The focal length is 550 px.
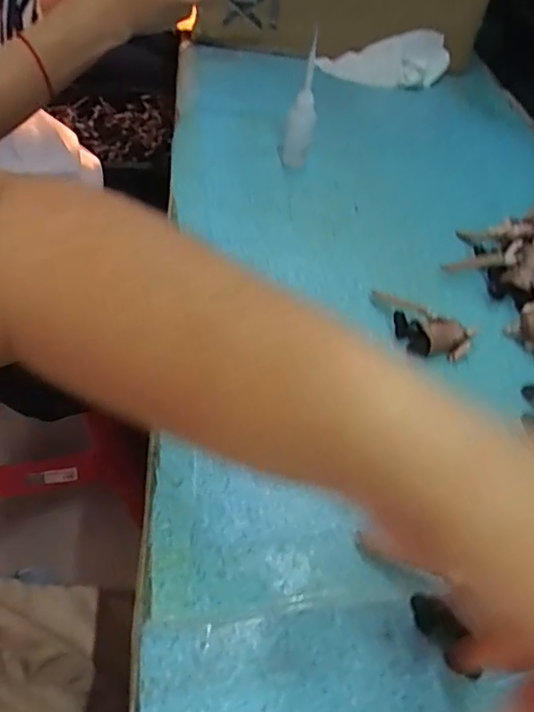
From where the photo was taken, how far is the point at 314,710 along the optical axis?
23.3 cm

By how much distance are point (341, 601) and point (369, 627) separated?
0.017 m

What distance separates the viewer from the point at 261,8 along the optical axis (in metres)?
0.676

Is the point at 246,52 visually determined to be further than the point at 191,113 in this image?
Yes

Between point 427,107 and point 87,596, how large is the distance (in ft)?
2.054

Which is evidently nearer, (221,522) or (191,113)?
(221,522)

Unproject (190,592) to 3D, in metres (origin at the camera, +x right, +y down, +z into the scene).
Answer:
(-0.036, 0.112, 0.262)

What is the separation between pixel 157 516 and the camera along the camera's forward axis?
0.285m

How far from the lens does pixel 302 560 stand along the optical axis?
0.277 m

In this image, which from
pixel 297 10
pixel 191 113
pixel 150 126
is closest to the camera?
pixel 191 113

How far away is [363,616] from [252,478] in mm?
88

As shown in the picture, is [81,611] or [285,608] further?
[81,611]

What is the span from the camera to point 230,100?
0.593 m

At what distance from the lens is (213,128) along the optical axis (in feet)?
1.846

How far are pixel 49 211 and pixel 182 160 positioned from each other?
0.334 metres

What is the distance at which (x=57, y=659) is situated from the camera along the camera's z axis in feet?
1.230

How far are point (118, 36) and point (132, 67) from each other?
617mm

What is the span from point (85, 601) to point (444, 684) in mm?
293

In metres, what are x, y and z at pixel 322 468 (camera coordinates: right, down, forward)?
(0.019, 0.039, 0.189)

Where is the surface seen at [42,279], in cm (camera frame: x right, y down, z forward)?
(-9.7, -3.3, 24.0)

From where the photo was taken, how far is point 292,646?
0.818ft

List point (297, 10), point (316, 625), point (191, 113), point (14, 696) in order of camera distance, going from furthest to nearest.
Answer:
1. point (297, 10)
2. point (191, 113)
3. point (14, 696)
4. point (316, 625)

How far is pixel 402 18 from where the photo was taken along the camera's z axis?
701 mm
